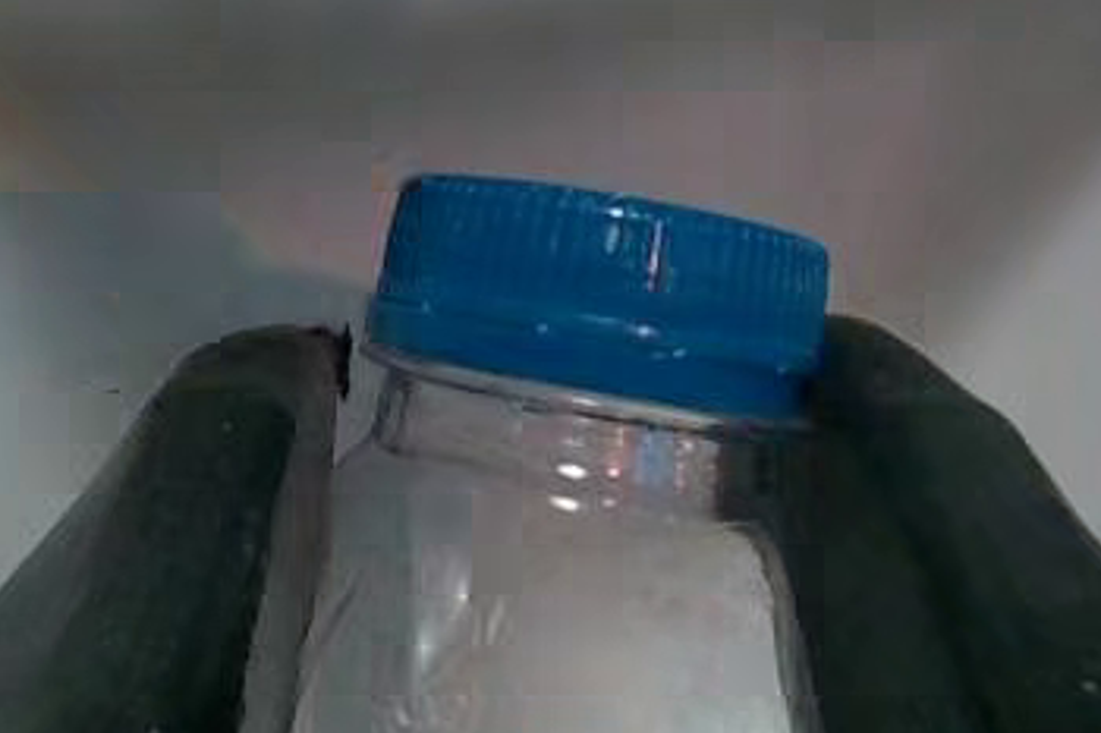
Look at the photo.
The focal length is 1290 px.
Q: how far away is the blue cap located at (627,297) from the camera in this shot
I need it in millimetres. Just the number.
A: 83
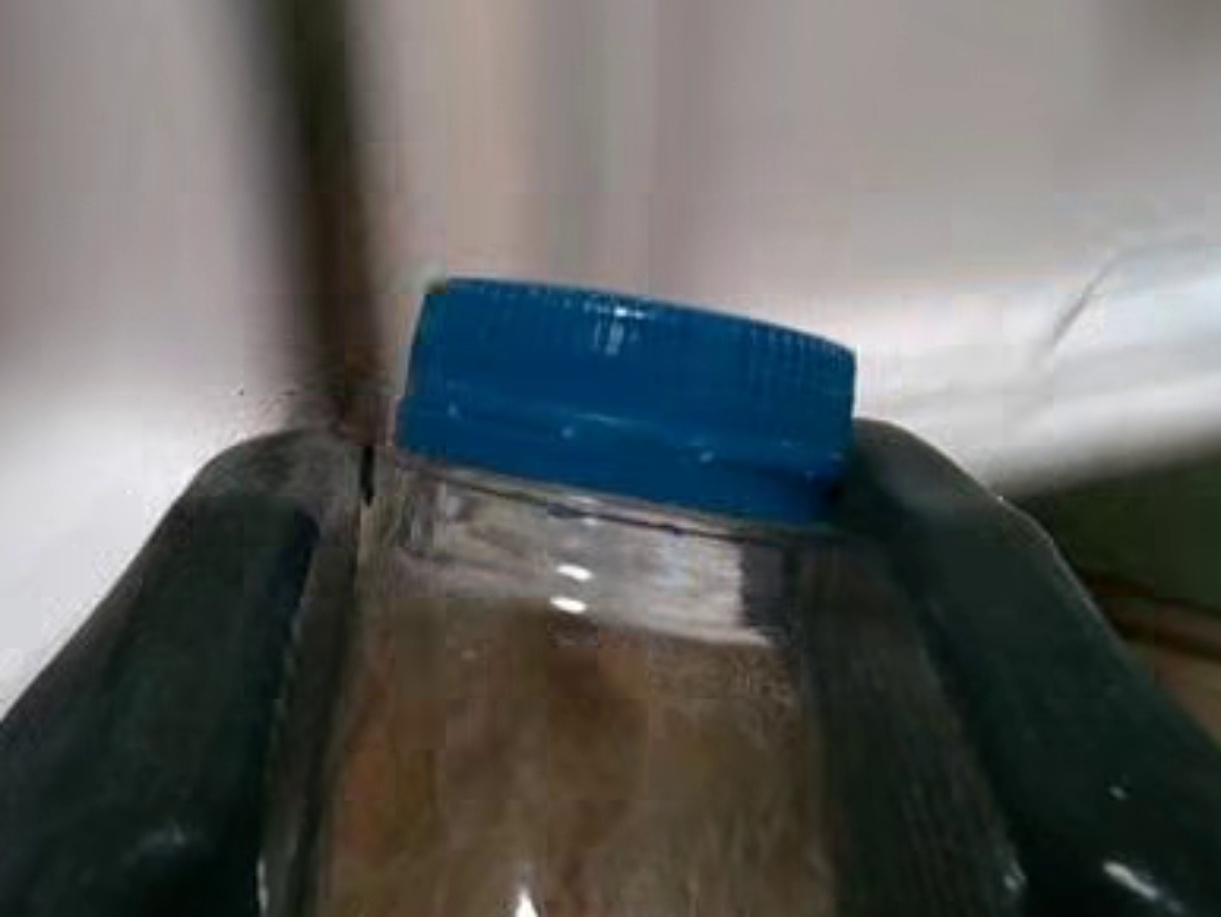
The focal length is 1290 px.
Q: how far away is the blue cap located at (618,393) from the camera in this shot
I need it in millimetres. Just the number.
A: 84
